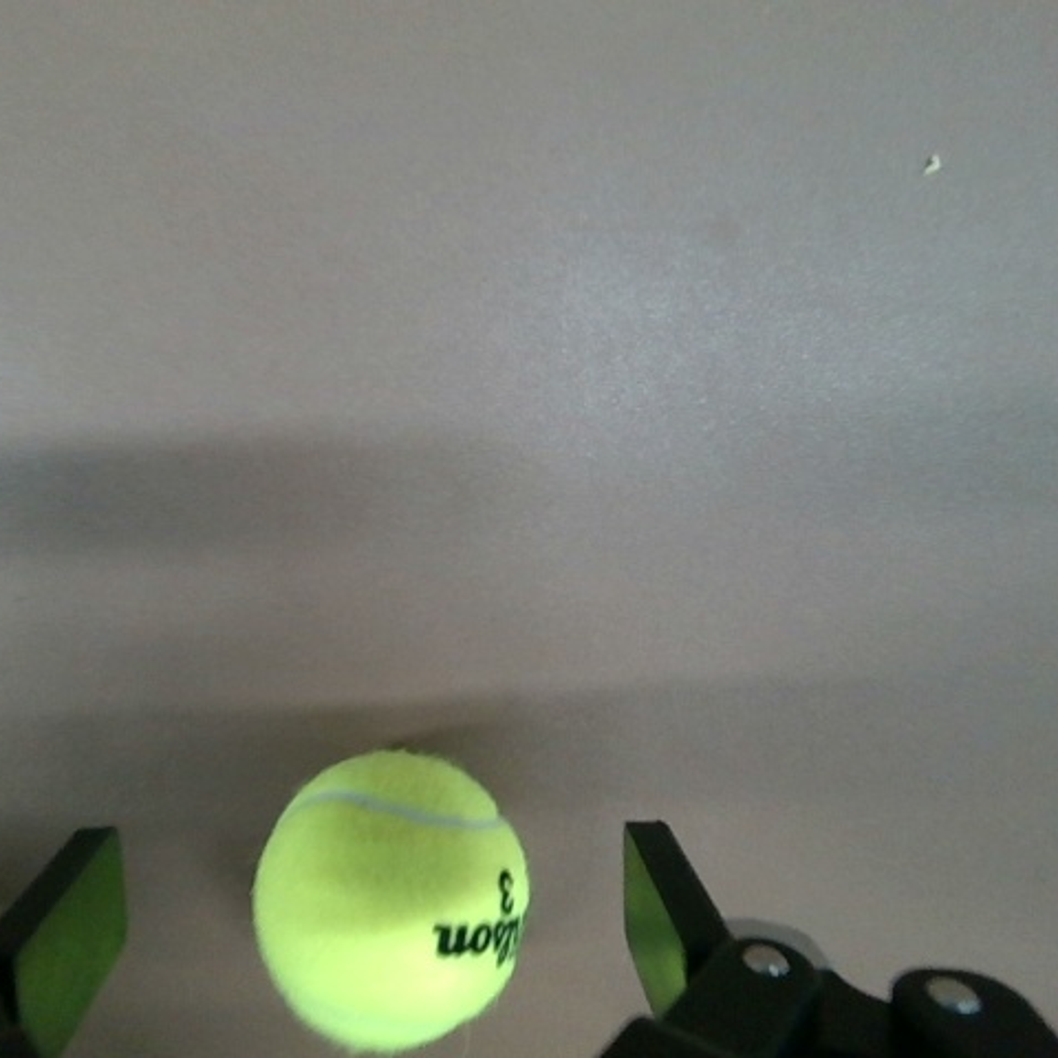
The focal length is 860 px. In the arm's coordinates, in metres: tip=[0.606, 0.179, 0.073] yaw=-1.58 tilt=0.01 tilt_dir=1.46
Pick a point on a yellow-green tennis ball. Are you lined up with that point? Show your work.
Yellow-green tennis ball: pixel (393, 871)
Going straight down, the gripper lands at: (388, 736)
Gap right in the image ≈ 0.002 m
Gap up in the image ≈ -0.018 m
Image right, in the arm's axes = (cos(yaw), sin(yaw)) = (cos(-1.58), sin(-1.58)) = (-0.009, -1.000)
Image up, in the arm's axes = (-sin(yaw), cos(yaw)) = (1.000, -0.009)
Move = gap right × image right + gap up × image up = 0.002 × (-0.009, -1.000) + (-0.018) × (1.000, -0.009) = (-0.018, -0.002) m
Goal = tip + move = (0.606, 0.179) + (-0.018, -0.002) = (0.588, 0.177) m
Length of the move = √((-0.018)² + (-0.002)²) = 0.018 m
Lined up (within 0.02 m)? 0.018 < 0.02, so yes
